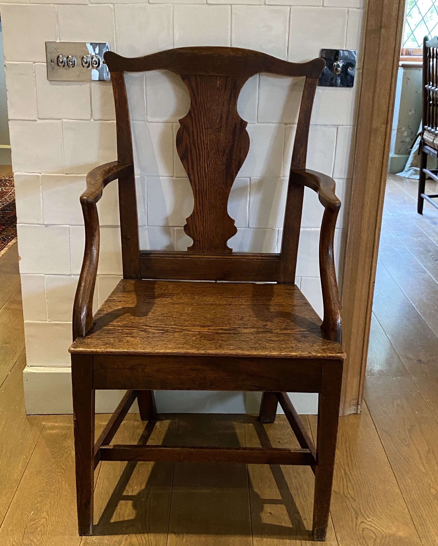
**Looking at this photo, what's the depth of the chrome light switch plate seen at (76, 61)? Round it.**
2.1 metres.

**Give me the depth of the spot at pixel (146, 321). Round it.**
1.9 metres.

**How far does the camera sit from the spot at pixel (207, 198)? Round it.**
2.1 metres.

**Tell me how far into the scene the spot at pixel (384, 49) sits, measured from the camera. Round it.**
2.0 metres.

